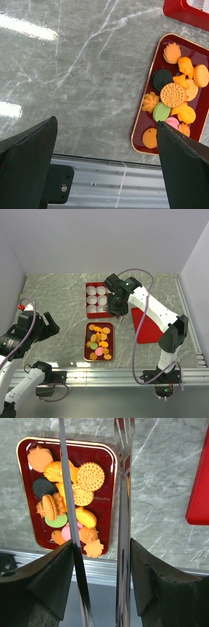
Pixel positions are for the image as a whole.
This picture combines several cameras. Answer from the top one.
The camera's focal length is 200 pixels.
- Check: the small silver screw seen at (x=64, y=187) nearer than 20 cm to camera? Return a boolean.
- False
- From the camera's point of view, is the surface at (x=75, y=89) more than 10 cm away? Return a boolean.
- True
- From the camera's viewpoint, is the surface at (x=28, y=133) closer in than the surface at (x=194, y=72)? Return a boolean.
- True
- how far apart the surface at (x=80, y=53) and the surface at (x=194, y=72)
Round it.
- 24 cm.
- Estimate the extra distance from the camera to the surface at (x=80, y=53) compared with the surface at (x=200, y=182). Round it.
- 28 cm.
